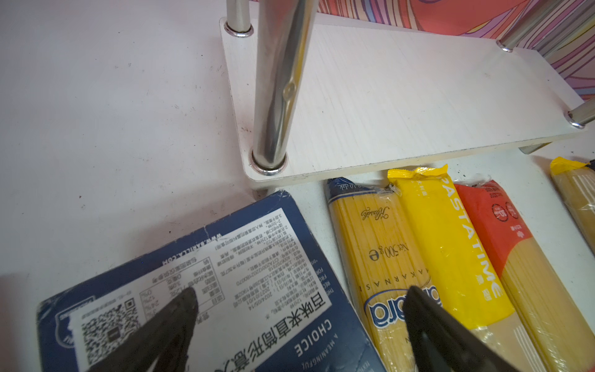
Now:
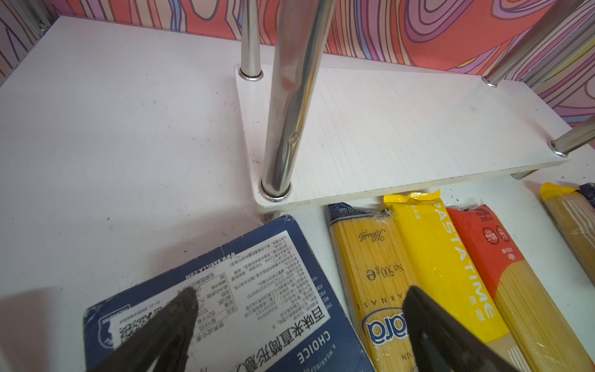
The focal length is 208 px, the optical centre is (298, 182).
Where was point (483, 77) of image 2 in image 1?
[498, 41]
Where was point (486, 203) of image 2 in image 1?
[494, 178]
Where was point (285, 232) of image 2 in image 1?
[280, 211]
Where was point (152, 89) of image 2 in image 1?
[126, 49]
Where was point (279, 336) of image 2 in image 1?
[273, 327]
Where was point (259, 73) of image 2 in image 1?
[249, 27]
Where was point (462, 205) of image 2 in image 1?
[469, 181]
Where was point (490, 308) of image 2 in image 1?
[497, 287]
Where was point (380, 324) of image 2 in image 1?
[383, 306]
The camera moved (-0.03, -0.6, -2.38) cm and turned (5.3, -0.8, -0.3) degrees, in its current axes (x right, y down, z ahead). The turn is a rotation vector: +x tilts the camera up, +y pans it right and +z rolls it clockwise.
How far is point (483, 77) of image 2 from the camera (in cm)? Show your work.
Same point in image 1: (498, 41)
Lens distortion: small, but non-square pixels can throw off triangulation
Estimated depth: about 42.3 cm
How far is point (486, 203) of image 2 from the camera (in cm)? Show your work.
Same point in image 1: (494, 178)
Lens distortion: small
Corrected for the turn = (494, 178) rotated by (-5.3, 0.8, 0.3) degrees = (500, 198)
Parallax in x = 500 - 486 = 14 px
Pixels from centre = 500 - 298 = 202 px
Depth = (focal length * move right - pixels from centre * move ahead) / parallax = (208 * (-0.03) - 202 * (-2.38)) / 14 = (-6.24 - (-480.76)) / 14 = 474.52 / 14 = 33.9 cm
